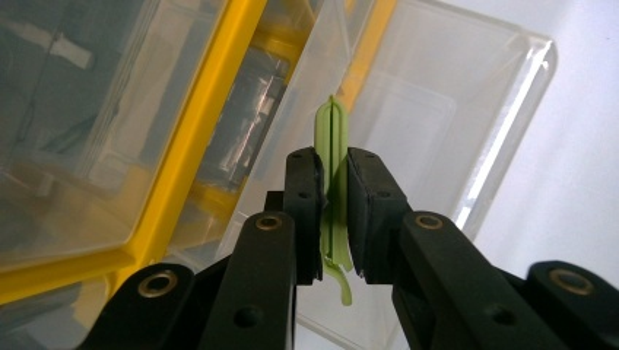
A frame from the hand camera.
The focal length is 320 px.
Estimate the camera's range to the thin green clip at pixel (333, 146). Report lengths in cm.
=> 10.9
Checking: how far is the spot at (425, 142) from my camera right now (cm)?
=> 29.3
What distance separates the spot at (535, 204) from the thin green clip at pixel (333, 146) (cm)?
=> 24.9
What distance is the spot at (562, 56) from the camera at (cm)?
=> 27.1
Check whether the distance from the camera to the spot at (470, 190) is below 50 cm. Yes or no?
=> Yes
Which object, the spot at (238, 258) or the spot at (535, 204), has more distance to the camera?
=> spot at (535, 204)
